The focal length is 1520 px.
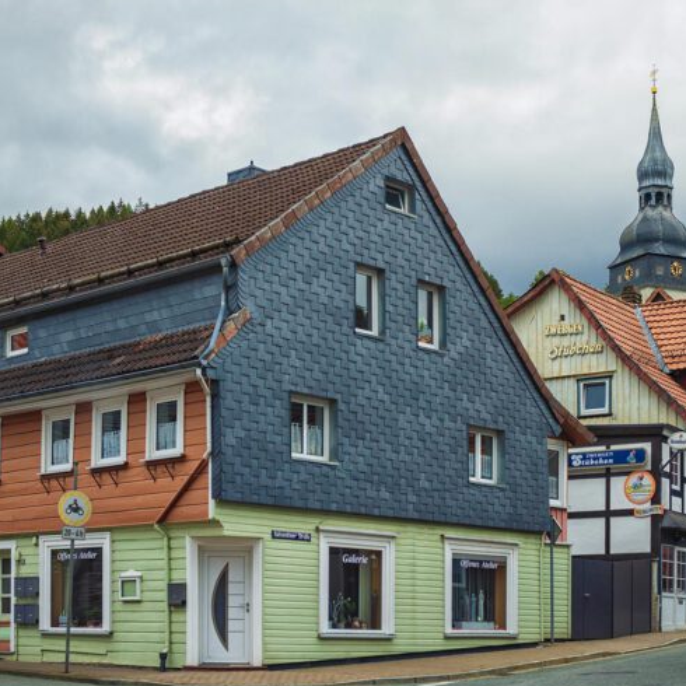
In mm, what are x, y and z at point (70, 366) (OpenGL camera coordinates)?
(-5330, -452, -29734)

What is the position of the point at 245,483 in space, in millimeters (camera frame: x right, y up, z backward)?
(-1695, -2451, -26450)

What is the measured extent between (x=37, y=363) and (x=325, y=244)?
22.0ft

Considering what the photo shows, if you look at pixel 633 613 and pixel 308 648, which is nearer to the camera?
pixel 308 648

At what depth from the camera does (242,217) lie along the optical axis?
30103 millimetres

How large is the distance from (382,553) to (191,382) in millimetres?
5672

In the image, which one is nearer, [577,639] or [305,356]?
[305,356]

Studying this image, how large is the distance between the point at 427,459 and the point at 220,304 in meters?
6.17

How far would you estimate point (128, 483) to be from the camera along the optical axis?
27634mm

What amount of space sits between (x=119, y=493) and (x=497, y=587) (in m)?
9.36

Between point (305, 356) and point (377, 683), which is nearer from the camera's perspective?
point (377, 683)

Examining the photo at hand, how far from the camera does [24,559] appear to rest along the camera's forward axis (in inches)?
1173

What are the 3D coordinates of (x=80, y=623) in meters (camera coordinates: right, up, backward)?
(-4.92, -5.26, -28.49)

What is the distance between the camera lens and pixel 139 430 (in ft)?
90.7

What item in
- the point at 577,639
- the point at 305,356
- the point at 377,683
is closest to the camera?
the point at 377,683

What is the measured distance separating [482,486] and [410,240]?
5.54 metres

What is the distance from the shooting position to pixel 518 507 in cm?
3339

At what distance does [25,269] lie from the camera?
118 feet

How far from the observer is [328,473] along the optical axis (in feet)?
93.2

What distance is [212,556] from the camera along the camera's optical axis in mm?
26939

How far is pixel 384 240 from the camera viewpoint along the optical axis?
30.7 meters

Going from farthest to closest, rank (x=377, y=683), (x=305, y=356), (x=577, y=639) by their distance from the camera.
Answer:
(x=577, y=639), (x=305, y=356), (x=377, y=683)

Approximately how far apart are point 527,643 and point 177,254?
11785 mm
